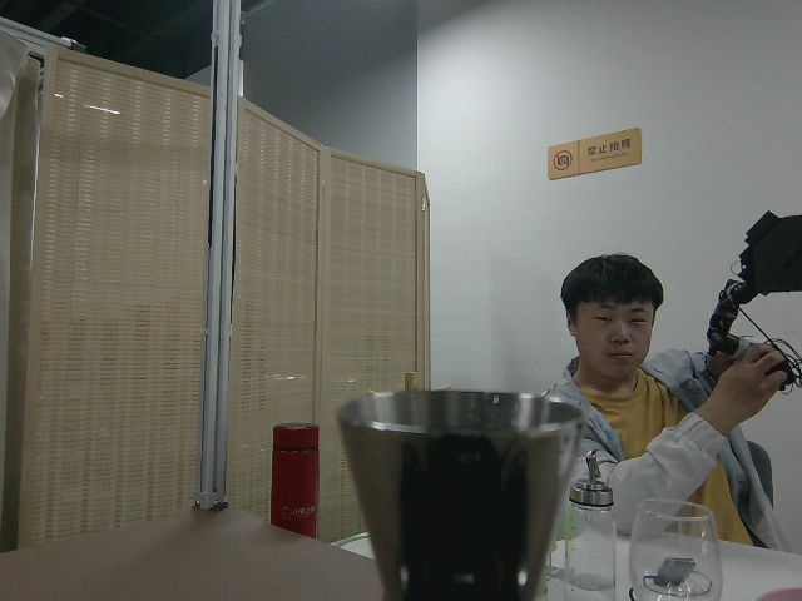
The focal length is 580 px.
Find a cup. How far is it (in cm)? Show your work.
Location: (460, 472)
Edges: (359, 495), (564, 495)
Span in the image = 564 - 359 = 205 px
True span: about 8.6 cm
Distance = focal length * true span / span in the image = 580 * 8.6 / 205 = 24.3 cm
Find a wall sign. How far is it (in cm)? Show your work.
Location: (608, 150)
Edges: (549, 163), (641, 144)
Span in the image = sqrt((641 - 549)^2 + (163 - 144)^2) = 94 px
True span: about 38.6 cm
Distance = focal length * true span / span in the image = 580 * 38.6 / 94 = 238.2 cm
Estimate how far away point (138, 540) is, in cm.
68.7
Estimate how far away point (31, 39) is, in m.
1.228
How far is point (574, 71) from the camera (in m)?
2.540
